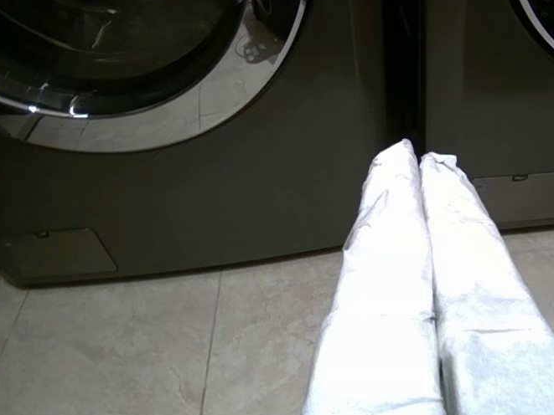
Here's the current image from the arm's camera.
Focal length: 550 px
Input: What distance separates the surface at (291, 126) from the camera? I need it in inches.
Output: The depth is 29.4 inches.
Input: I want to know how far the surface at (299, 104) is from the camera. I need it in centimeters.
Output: That's 71.9 centimeters.
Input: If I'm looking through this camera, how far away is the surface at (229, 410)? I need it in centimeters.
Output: The surface at (229, 410) sits about 79.7 centimeters away.
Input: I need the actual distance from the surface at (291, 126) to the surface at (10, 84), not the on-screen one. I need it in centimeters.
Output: Straight line: 33.5 centimeters.
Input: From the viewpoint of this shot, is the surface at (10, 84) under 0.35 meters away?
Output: no
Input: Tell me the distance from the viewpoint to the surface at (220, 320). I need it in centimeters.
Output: About 91.0 centimeters from the camera.
